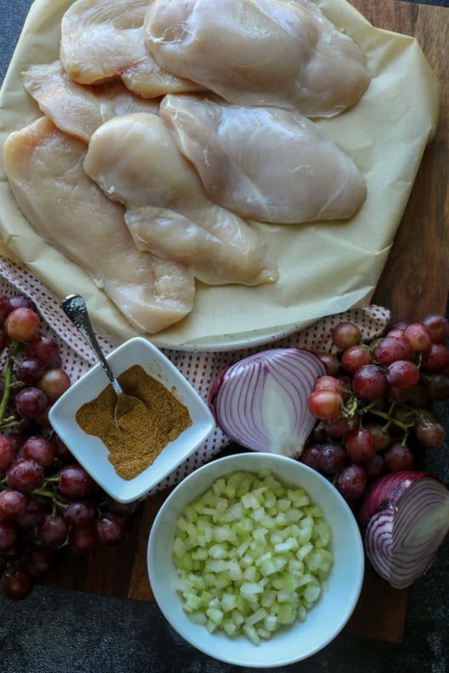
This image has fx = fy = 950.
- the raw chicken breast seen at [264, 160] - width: 79 millimetres
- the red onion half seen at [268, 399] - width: 79 millimetres
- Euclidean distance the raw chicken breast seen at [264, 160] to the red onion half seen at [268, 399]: 164 millimetres
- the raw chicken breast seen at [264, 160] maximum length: 150 millimetres
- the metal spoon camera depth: 610 millimetres
